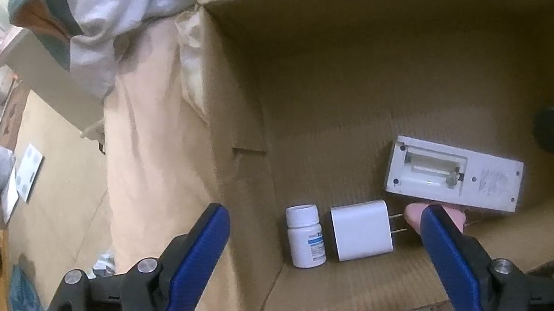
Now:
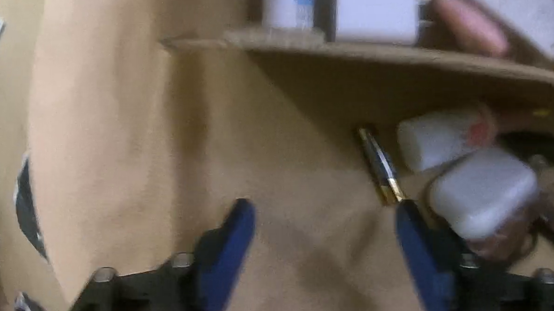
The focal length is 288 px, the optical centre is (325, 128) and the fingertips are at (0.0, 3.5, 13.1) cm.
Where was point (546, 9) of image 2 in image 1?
[500, 175]
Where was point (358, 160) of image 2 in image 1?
out of view
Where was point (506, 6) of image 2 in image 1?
[464, 192]
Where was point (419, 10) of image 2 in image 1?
[394, 223]
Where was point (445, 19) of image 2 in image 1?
[413, 226]
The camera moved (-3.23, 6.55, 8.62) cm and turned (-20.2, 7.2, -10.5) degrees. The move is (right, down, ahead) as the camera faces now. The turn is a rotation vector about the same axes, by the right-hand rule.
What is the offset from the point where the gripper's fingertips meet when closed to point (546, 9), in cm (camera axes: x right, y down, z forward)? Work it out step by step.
In image 1: (500, 175)
Lens distortion: too large to triangulate
Depth ≈ 13.8 cm
Right of the camera ≈ 14.8 cm
Down from the camera ≈ -8.0 cm
From the fingertips = (right, down, depth) − fingertips = (14.8, -8.0, 13.8) − (0.0, 3.5, 13.1) = (14.8, -11.5, 0.7) cm
Would closing now pinch that exact spot? no
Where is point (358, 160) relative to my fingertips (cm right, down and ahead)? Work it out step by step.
In image 1: out of view, so can't triangulate
Depth ≈ 13.8 cm
Right of the camera = (x − centre x) × depth / focal length = (358 − 325) × 13.8 / 288 = 1.6 cm
Down from the camera = (y − centre y) × depth / focal length = (160 − 128) × 13.8 / 288 = 1.5 cm
From the fingertips = (right, down, depth) − fingertips = (1.6, 1.5, 13.8) − (0.0, 3.5, 13.1) = (1.6, -2.0, 0.7) cm
Would closing now pinch that exact spot? maybe
